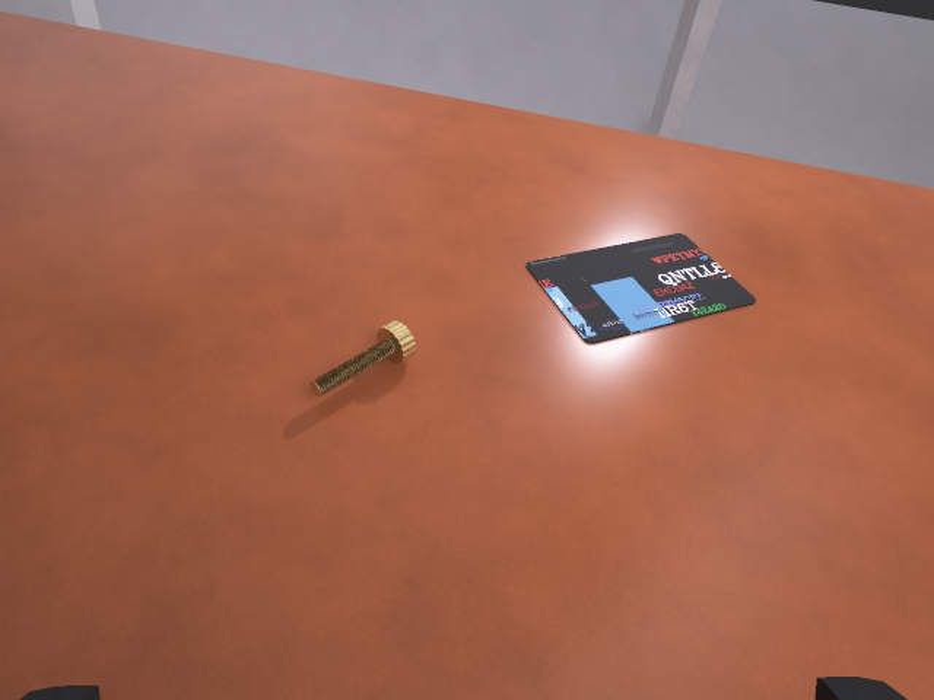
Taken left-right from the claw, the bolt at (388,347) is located 2.4 cm left.
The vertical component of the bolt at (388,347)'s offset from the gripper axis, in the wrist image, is 2.2 cm up.
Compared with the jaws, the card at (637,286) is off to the right.
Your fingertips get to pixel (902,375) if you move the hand 17.2 cm right, 0.7 cm up and 17.5 cm forward.
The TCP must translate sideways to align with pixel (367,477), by 2.8 cm left.
